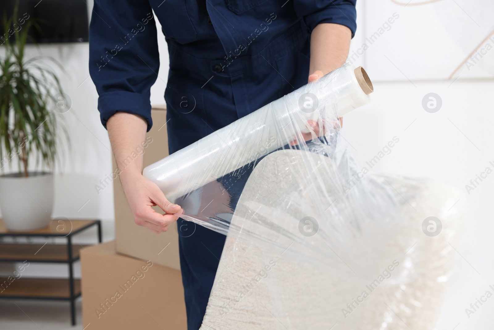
Query: Does the surface at (x=390, y=44) fall at a range of less than 0.8 metres from the camera?
1) No
2) Yes
Result: 1
Query: Compare the depth of the stretch film roll near (x=261, y=132) and the brown cardboard box near (x=125, y=218). Which is farther?
1) the stretch film roll
2) the brown cardboard box
Result: 2
Query: In three-dimensional space, how far apart are the brown cardboard box near (x=125, y=218) and the stretch film roll near (x=261, y=132)?
1) 0.5 metres
2) 1.0 metres
Result: 2
Query: how much deeper in the frame is the surface at (x=488, y=215) than the surface at (x=214, y=49)
1) 0.4 metres
2) 0.6 metres
Result: 2
Query: What's the range from the camera to the surface at (x=194, y=98)?
1) 0.8 metres
2) 1.3 metres
Result: 2
Query: Find the distance between the surface at (x=390, y=44) and the surface at (x=194, y=98).
1) 1.0 metres
2) 0.5 metres
3) 0.4 metres
4) 0.7 metres
Result: 1
